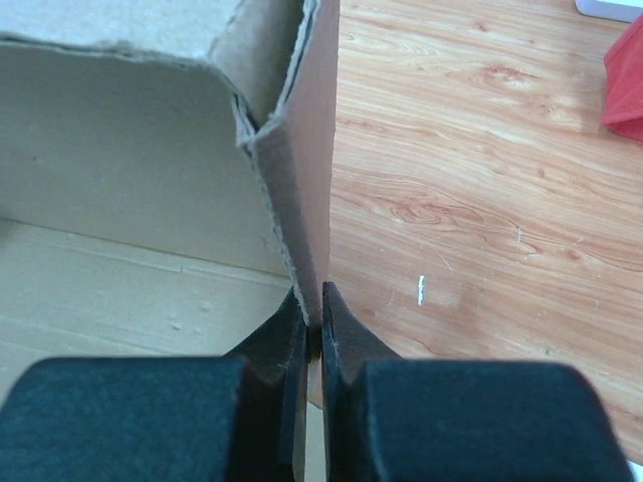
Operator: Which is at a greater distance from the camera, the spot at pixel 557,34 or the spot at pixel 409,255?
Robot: The spot at pixel 557,34
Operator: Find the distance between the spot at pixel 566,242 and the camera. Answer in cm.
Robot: 33.9 centimetres
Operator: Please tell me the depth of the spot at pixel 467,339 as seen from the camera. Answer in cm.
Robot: 31.5 centimetres
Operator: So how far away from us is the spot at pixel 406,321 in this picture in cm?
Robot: 32.4 centimetres
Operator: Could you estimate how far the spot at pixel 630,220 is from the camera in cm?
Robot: 34.2 centimetres
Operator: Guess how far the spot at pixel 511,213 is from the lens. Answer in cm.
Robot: 35.3 centimetres
